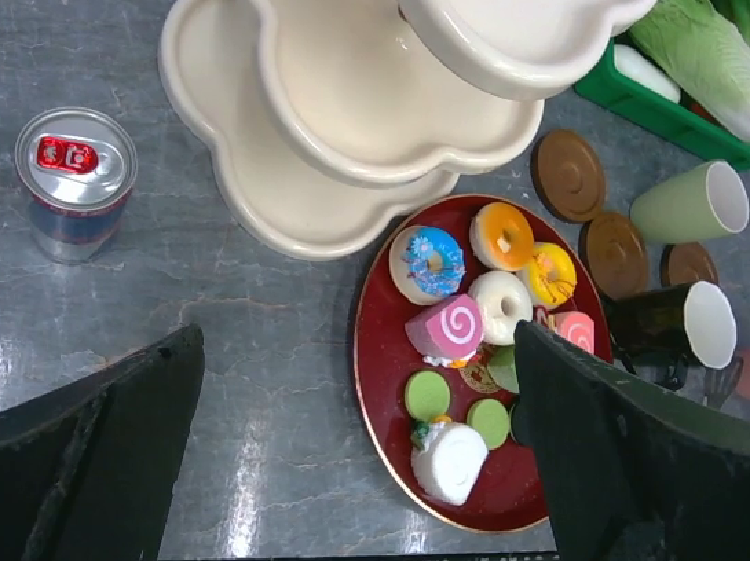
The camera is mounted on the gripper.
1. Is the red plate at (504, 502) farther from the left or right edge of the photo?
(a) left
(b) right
a
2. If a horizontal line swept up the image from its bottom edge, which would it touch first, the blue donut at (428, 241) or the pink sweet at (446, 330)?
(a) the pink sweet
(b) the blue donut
a
